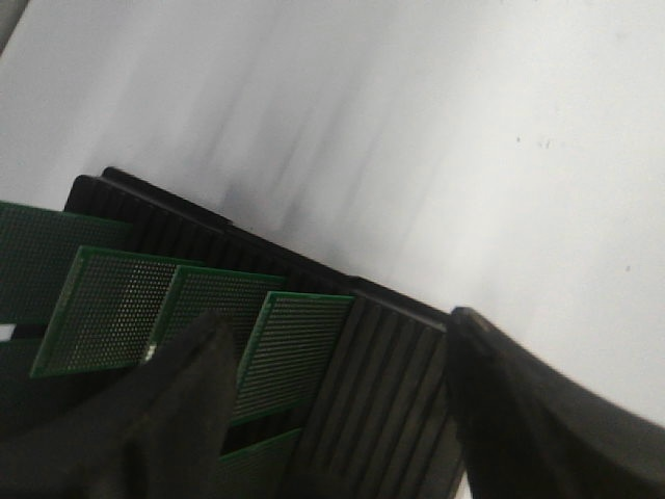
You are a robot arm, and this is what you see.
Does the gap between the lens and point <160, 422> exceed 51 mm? Yep
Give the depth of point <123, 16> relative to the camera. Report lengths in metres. The depth is 0.350 m.
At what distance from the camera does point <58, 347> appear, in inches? I'd estimate 8.8 in.
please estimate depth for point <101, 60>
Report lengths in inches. Maybe 13.7 in.
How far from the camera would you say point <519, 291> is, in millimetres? 294 mm.
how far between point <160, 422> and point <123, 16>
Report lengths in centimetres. Around 34.2 cm.
